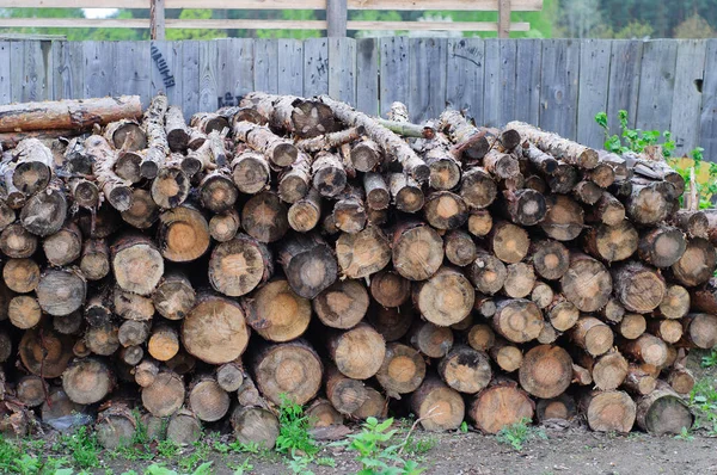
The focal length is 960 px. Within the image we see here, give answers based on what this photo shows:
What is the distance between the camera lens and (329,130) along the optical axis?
6543mm

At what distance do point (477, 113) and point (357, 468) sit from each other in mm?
4506

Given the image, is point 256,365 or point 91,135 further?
point 91,135

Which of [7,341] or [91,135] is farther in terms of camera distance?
[91,135]

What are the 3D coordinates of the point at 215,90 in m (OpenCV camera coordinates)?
(-1.29, -1.34, 8.65)

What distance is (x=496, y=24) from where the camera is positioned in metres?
11.5

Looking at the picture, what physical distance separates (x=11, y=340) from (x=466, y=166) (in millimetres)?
2949

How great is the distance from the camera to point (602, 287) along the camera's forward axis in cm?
578

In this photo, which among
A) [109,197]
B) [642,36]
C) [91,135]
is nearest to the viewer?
[109,197]

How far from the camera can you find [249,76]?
866 cm

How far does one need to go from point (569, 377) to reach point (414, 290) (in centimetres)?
116

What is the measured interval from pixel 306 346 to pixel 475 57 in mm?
4162

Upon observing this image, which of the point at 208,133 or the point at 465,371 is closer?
the point at 465,371

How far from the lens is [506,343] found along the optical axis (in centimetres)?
585

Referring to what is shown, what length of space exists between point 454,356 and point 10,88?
499 centimetres

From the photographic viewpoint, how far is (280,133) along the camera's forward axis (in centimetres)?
689

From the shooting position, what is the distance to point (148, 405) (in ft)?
18.1

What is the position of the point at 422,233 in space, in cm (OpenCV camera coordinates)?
(37, -2, 549)

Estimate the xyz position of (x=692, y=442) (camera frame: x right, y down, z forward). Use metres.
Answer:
(1.99, 1.22, 5.69)

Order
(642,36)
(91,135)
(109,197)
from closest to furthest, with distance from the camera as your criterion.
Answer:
(109,197) → (91,135) → (642,36)

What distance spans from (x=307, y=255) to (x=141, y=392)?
128cm

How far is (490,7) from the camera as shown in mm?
10984

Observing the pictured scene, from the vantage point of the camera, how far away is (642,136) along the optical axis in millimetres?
8094
